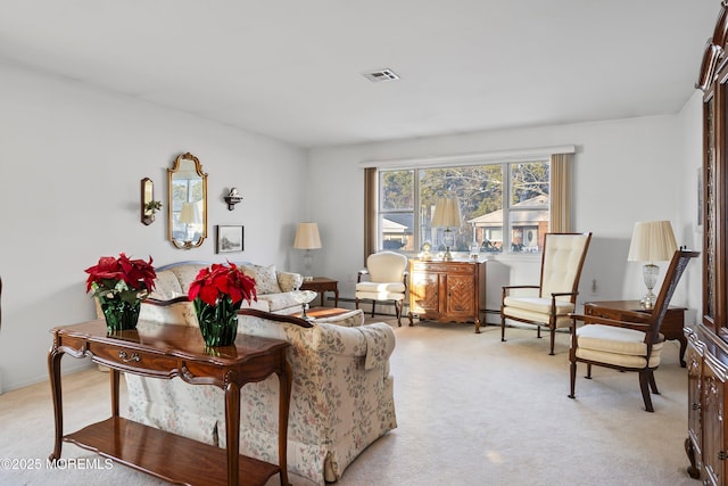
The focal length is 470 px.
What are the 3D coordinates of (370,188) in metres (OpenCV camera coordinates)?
(0.10, -0.85, 7.32)

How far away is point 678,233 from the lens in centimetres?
543

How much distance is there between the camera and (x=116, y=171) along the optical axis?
15.4 feet

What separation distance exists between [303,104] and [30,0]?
2.67 m

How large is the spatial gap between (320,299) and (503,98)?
4.09m

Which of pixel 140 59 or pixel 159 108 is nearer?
pixel 140 59

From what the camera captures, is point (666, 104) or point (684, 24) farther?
point (666, 104)

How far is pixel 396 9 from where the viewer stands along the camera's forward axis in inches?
116

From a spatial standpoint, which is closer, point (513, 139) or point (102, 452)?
point (102, 452)

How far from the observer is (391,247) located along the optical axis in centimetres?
736

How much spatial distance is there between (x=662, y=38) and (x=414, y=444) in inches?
131

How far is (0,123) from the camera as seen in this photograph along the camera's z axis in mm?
3781

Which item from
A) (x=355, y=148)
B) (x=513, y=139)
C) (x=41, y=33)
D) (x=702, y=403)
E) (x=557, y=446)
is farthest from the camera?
(x=355, y=148)

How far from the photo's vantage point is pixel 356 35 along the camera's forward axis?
3.35 metres

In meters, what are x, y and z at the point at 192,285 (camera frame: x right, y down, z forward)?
(-0.79, 0.19, 2.16)

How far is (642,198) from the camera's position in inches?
223

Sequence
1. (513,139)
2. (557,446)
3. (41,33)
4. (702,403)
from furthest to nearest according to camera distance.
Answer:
(513,139)
(41,33)
(557,446)
(702,403)

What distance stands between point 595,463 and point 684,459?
52cm

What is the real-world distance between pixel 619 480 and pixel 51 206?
4.70 metres

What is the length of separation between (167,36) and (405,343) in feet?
12.7

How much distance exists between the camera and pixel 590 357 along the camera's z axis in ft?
11.8

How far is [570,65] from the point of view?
3943 millimetres

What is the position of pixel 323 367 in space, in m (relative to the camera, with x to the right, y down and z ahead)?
(-0.20, 0.60, 2.28)
